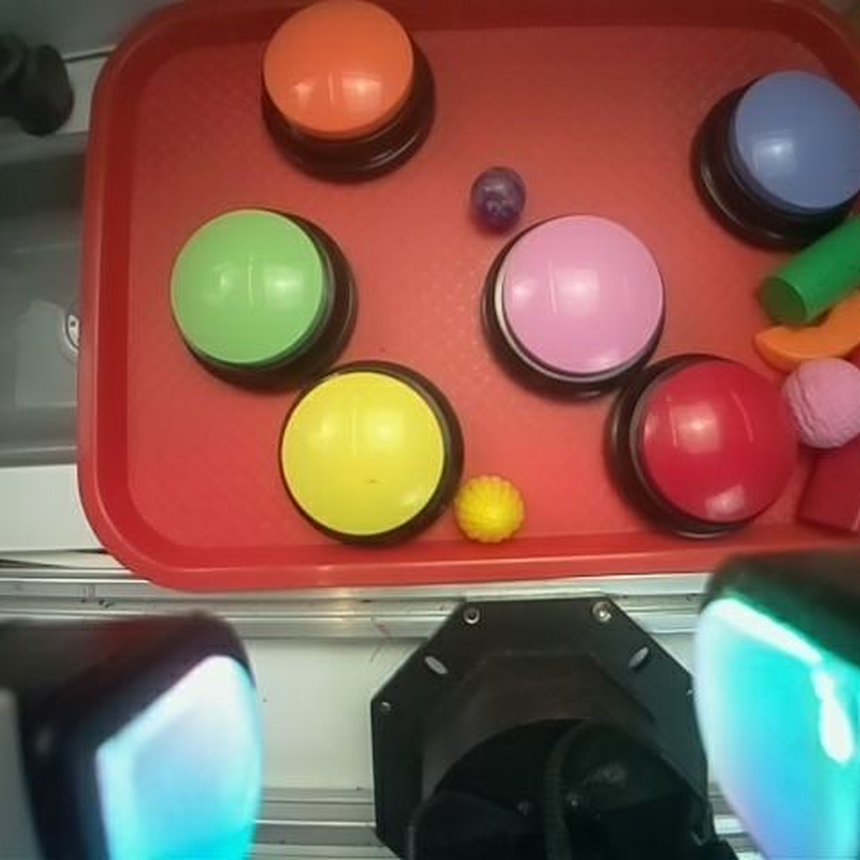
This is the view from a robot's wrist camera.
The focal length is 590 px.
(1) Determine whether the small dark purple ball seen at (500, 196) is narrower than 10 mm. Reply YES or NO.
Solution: NO.
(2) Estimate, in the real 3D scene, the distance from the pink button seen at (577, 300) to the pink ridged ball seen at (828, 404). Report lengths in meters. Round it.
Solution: 0.12
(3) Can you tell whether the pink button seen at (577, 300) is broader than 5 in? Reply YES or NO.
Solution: NO.
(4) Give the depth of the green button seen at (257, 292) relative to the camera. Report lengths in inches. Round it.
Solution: 10
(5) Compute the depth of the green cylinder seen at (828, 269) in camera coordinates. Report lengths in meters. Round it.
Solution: 0.26
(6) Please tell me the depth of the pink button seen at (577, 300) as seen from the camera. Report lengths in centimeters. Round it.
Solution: 26
